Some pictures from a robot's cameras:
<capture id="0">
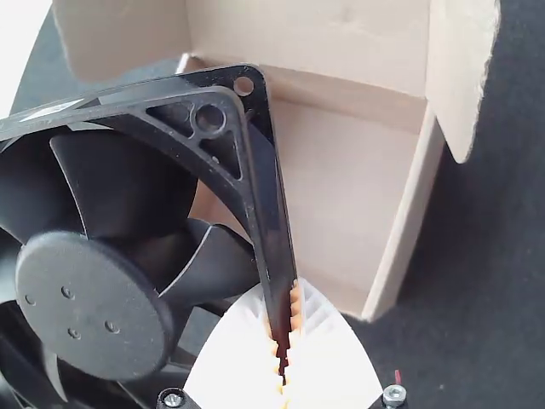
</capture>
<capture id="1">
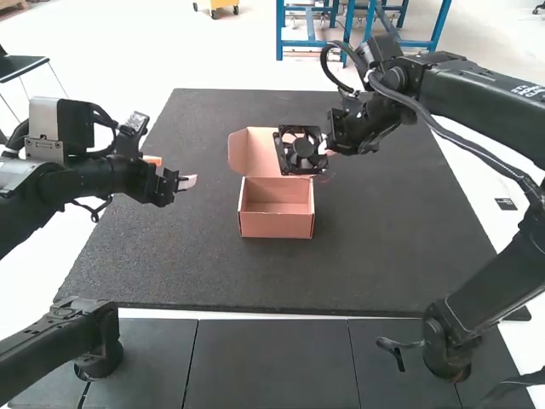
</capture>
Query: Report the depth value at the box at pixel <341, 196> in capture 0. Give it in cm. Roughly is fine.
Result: 34 cm
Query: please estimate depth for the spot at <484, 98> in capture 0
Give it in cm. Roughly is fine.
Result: 31 cm
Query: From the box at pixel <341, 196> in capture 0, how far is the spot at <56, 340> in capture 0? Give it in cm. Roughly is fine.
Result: 24 cm
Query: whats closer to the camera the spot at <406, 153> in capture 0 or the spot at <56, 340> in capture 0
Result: the spot at <56, 340> in capture 0
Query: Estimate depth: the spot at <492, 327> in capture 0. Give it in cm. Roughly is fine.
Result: 29 cm
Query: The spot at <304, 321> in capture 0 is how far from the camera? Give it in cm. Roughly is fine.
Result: 12 cm
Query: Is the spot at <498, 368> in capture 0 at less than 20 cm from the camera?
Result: no
